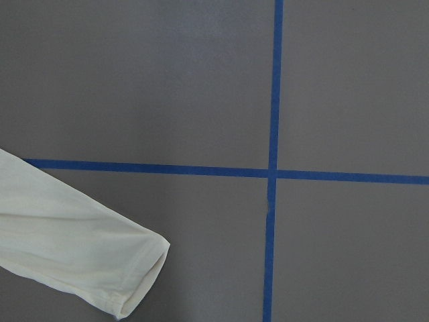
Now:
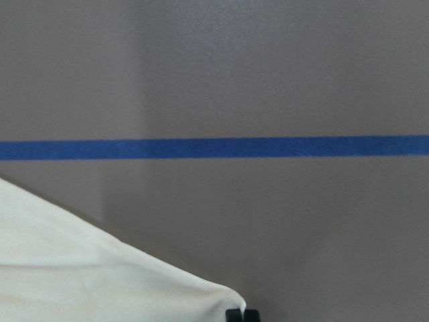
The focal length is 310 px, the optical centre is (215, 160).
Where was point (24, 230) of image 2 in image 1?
[61, 201]
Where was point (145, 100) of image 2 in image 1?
[124, 145]
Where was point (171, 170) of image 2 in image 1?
[133, 177]
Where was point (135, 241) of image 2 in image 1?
[113, 209]
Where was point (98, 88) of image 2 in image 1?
[103, 139]
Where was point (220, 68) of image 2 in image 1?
[158, 134]
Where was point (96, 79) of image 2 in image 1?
[102, 135]
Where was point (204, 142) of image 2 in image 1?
[148, 165]
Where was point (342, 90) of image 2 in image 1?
[210, 147]
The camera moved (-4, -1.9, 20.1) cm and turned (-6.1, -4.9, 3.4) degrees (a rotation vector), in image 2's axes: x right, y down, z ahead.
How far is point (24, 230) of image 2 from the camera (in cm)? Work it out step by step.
Same point in image 1: (61, 201)
Lens distortion: small
Without the rotation = (61, 201) rotated by (6.1, 4.9, -3.4) degrees = (96, 175)
Shift in x = 96 - 24 = 72 px
Pixels from centre = 96 - 215 = -119 px
Depth = (focal length * move right - pixels from centre * move ahead) / shift = (310 * (-4) - (-119) * 20.1) / 72 = (-1240 - (-2391.9)) / 72 = 1151.9 / 72 = 16.0 cm
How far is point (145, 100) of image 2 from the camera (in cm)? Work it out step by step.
Same point in image 1: (124, 145)
Lens distortion: small
Without the rotation = (124, 145) rotated by (6.1, 4.9, -3.4) degrees = (150, 117)
Shift in y = 117 - 100 = 17 px
Pixels from centre = 117 - 160 = -43 px
Depth = (focal length * move down - pixels from centre * move ahead) / shift = (310 * (-1.9) - (-43) * 20.1) / 17 = (-589 - (-864.3)) / 17 = 275.3 / 17 = 16.2 cm
